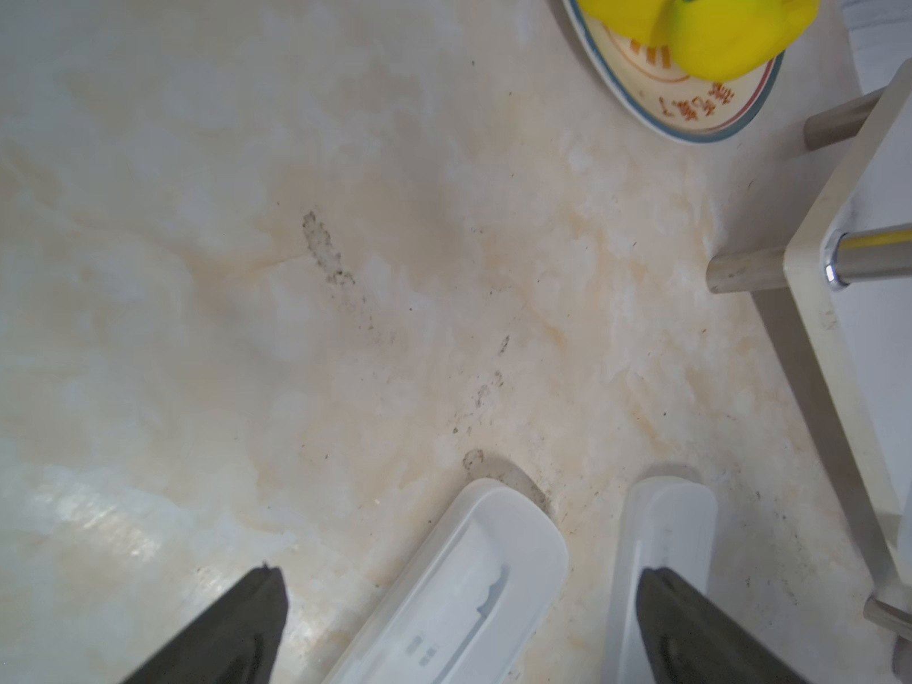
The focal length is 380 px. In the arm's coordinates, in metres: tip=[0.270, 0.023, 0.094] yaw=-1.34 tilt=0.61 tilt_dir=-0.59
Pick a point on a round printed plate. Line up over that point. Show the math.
Round printed plate: pixel (692, 110)
Going straight down, the gripper lands at: (364, 473)
Offset right in the picture ≈ 0.189 m
Offset up in the picture ≈ 0.180 m
Picture right, in the arm's axes = (cos(yaw), sin(yaw)) = (cos(-1.34), sin(-1.34)) = (0.229, -0.973)
Picture up, in the arm's axes = (-sin(yaw), cos(yaw)) = (0.973, 0.229)
Move = offset right × picture right + offset up × picture up = 0.189 × (0.229, -0.973) + 0.180 × (0.973, 0.229) = (0.218, -0.143) m
New position = tip + move = (0.270, 0.023) + (0.218, -0.143) = (0.488, -0.120) m
Distance to move = √(0.218² + (-0.143)²) = 0.261 m
Lined up already (within 0.02 m)? 0.261 ≥ 0.02, so no
